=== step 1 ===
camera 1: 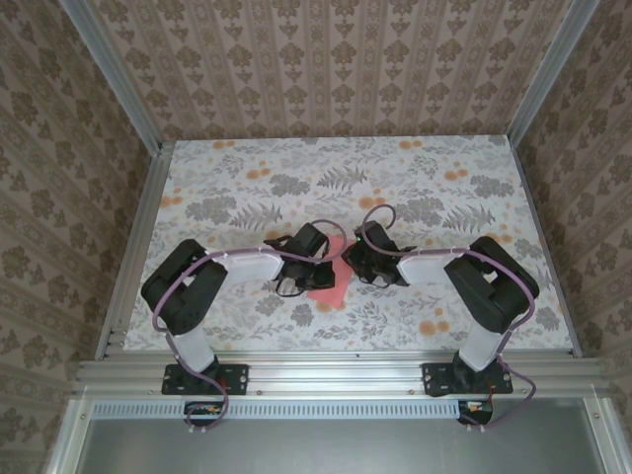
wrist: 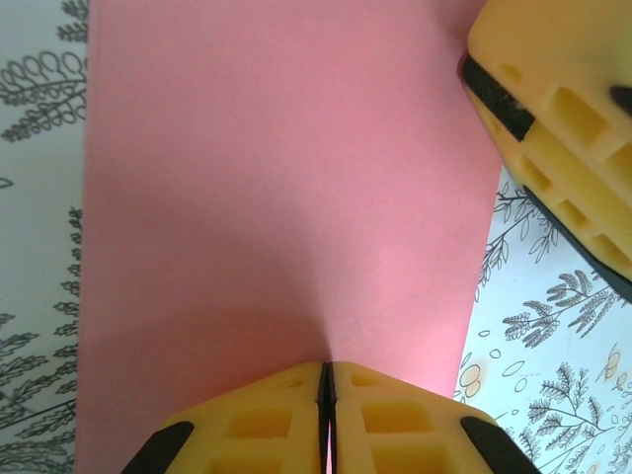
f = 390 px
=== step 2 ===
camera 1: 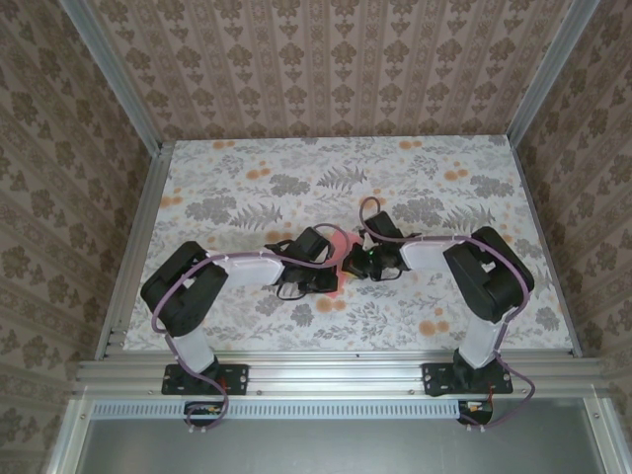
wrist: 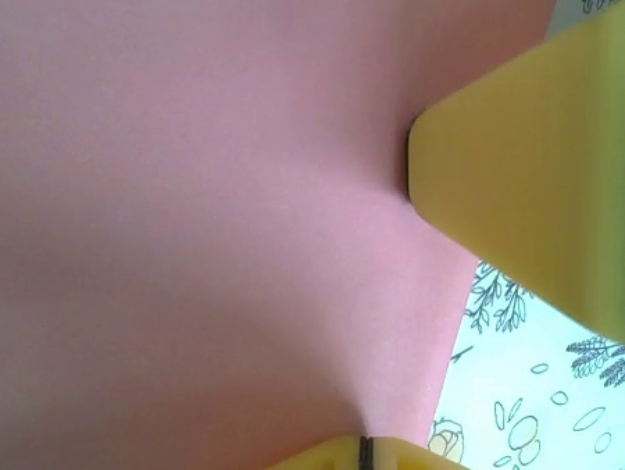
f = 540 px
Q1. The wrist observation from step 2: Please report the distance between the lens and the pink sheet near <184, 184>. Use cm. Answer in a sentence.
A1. From the lens, the pink sheet near <184, 184> is about 7.1 cm away.

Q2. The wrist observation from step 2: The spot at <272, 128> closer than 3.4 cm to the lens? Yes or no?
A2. No.

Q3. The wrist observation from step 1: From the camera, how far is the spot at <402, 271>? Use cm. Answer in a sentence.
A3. The estimated depth of the spot at <402, 271> from the camera is 9.8 cm.

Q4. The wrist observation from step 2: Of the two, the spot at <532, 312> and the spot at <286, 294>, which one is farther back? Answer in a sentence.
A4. Between the spot at <532, 312> and the spot at <286, 294>, the object deeper in the scene is the spot at <532, 312>.

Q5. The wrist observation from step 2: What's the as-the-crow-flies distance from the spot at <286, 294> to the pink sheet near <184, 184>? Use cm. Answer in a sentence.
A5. The actual distance between the spot at <286, 294> and the pink sheet near <184, 184> is close to 2.2 cm.

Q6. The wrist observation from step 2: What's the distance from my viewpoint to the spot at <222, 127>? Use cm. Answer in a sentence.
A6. Measured from the camera, the spot at <222, 127> is 7.2 cm away.

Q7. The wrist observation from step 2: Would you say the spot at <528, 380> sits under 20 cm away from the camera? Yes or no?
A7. Yes.

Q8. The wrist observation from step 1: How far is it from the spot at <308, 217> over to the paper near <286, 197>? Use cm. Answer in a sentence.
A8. Taking depth into account, the spot at <308, 217> and the paper near <286, 197> are 0.7 cm apart.

